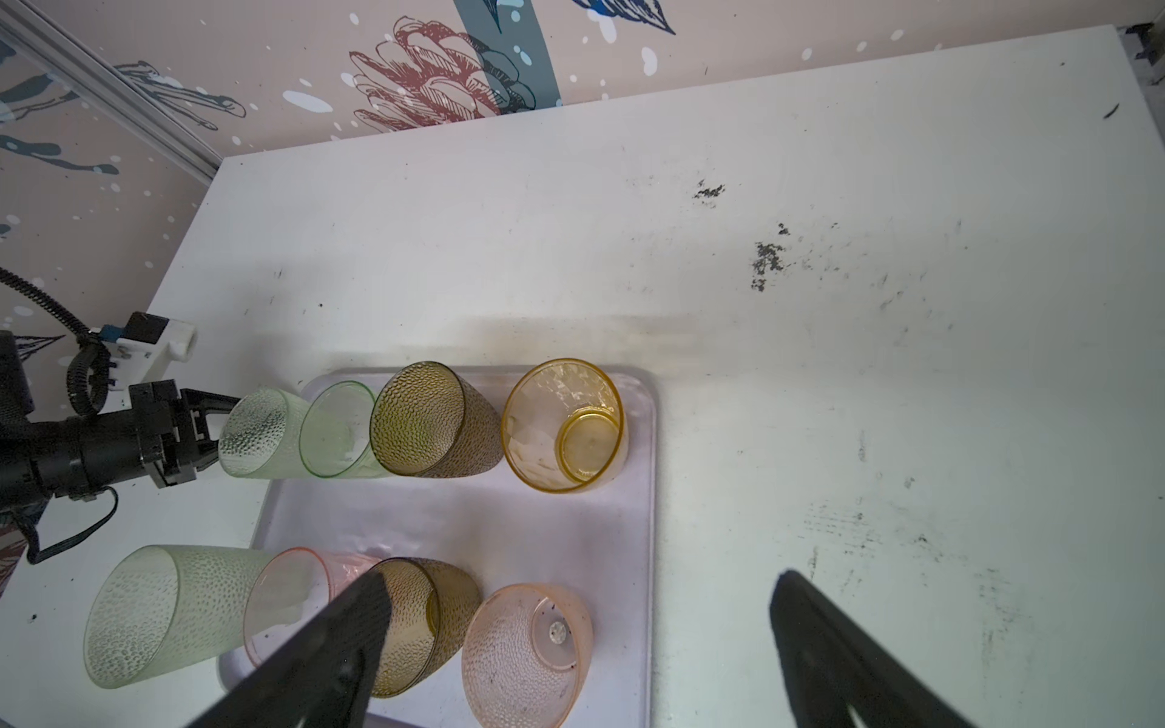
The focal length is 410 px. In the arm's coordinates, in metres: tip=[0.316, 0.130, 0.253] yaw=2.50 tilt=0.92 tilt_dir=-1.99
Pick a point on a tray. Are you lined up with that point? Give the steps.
Tray: at (516, 534)
Spot straight below the gripper: (668, 564)
Offset right in the image ≈ -0.122 m
Offset up in the image ≈ 0.021 m
Image right, in the arm's axes = (cos(yaw), sin(yaw)) = (cos(2.50), sin(2.50)) = (-0.801, 0.598)
Image up, in the arm's axes = (-sin(yaw), cos(yaw)) = (-0.598, -0.801)
Move = offset right * image right + offset up * image up = -0.122 * (-0.801, 0.598) + 0.021 * (-0.598, -0.801) = (0.085, -0.090) m
Target = tip + move = (0.316, 0.130) + (0.085, -0.090) = (0.401, 0.040) m
Distance to move = sqrt(0.085^2 + (-0.090)^2) = 0.124 m
Lined up (within 0.02 m)? 0.124 >= 0.02, so no
